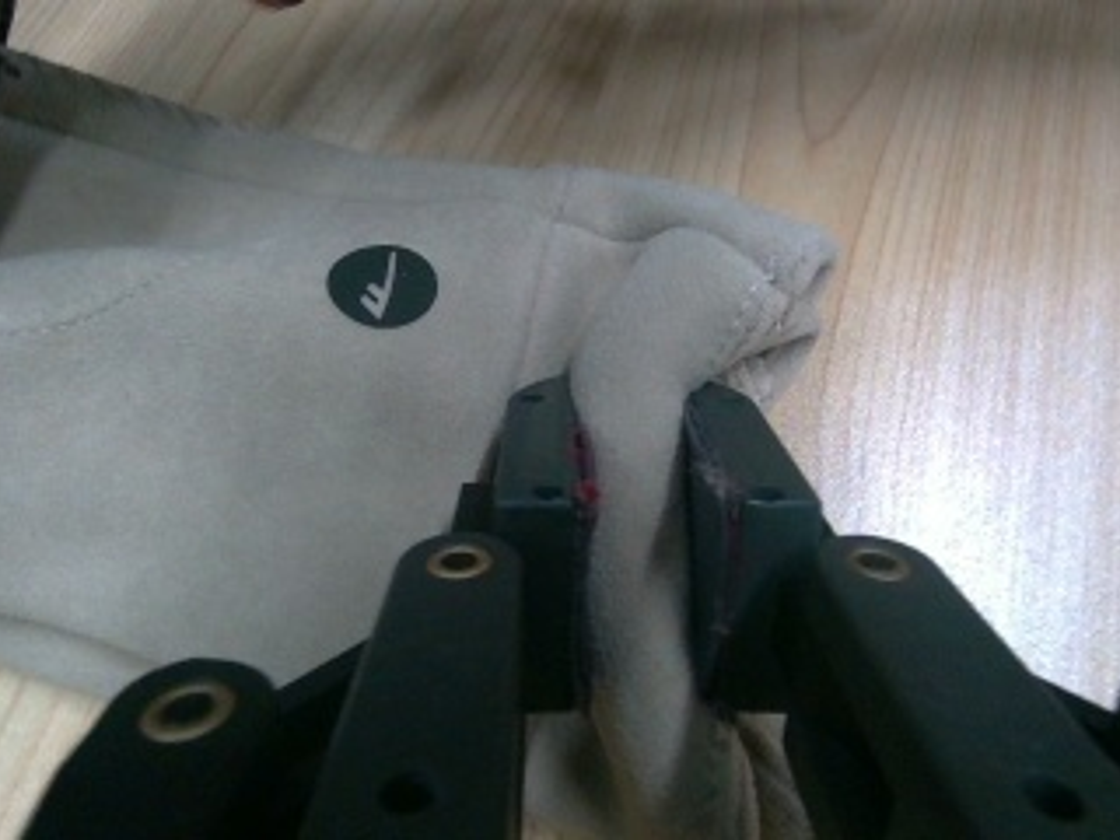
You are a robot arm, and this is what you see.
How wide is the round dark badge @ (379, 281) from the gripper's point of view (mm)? Roughly 15 millimetres.
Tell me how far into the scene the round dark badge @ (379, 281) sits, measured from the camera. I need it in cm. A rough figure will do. Roughly 11 centimetres from the viewpoint.
